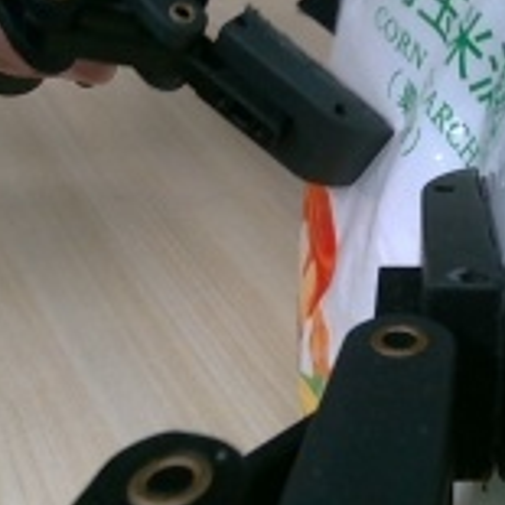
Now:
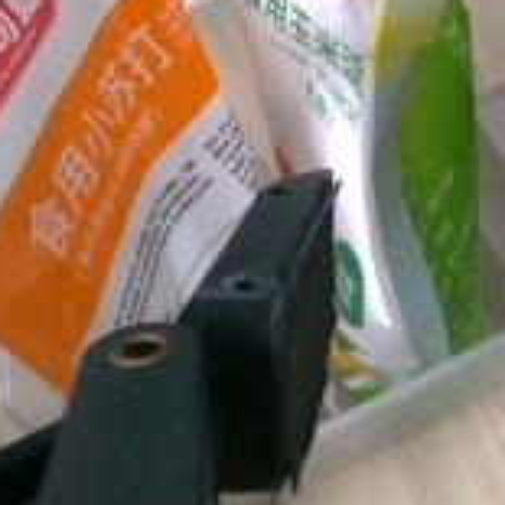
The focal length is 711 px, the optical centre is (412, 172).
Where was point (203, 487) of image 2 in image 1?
on the gripper
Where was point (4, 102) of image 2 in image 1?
out of view
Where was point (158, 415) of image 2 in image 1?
on the gripper
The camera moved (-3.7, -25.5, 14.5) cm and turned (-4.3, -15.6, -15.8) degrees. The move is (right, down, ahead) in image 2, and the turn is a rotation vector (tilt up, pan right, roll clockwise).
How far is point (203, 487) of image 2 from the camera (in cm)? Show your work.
Match in image 1: it moves with the camera, so can't triangulate
Depth by eye: about 5.3 cm
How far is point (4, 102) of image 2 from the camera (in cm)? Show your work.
Match in image 1: out of view, so can't triangulate
Depth by eye: about 14.1 cm
